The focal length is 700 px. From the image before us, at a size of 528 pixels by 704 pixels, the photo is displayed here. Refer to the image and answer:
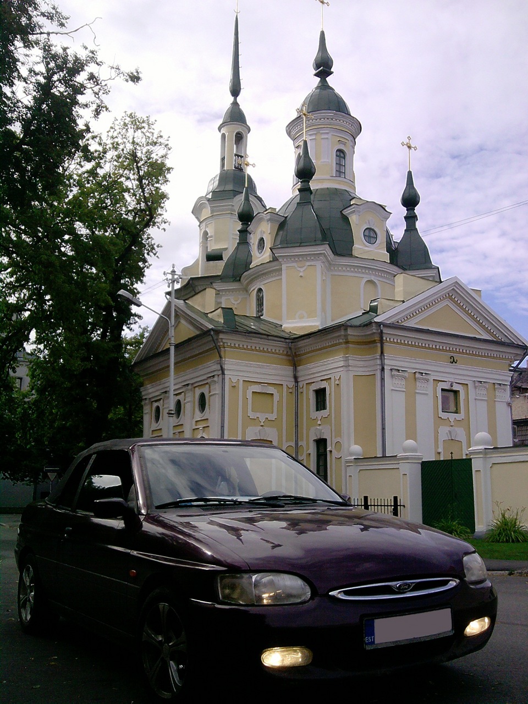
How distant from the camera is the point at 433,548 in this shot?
408cm

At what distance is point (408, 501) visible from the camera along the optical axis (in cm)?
2097

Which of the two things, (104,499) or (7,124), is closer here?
(104,499)

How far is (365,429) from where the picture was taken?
2734 centimetres

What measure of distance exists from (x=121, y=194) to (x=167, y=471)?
26.1 m

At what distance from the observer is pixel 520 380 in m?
49.2

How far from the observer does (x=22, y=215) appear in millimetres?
19656

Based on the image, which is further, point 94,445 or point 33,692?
point 94,445

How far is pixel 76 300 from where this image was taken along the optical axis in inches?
853

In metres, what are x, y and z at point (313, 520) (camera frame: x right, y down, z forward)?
(0.30, 1.04, 4.34)

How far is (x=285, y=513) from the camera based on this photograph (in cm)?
453

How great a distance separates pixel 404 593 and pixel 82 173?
89.8 ft

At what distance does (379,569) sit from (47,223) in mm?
19042

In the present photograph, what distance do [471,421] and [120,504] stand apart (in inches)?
1037

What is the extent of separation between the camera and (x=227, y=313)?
29094 millimetres

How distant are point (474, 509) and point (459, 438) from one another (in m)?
9.85

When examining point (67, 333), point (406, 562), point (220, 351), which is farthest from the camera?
point (220, 351)

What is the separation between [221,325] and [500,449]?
42.7ft

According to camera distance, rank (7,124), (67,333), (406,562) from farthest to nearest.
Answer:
(67,333), (7,124), (406,562)

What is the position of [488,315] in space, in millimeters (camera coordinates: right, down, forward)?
(9686, -1553, 30281)

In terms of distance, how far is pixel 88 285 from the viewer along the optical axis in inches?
890

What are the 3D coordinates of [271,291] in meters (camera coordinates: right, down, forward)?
(0.37, -2.85, 32.94)

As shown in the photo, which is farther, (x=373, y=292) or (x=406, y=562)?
(x=373, y=292)
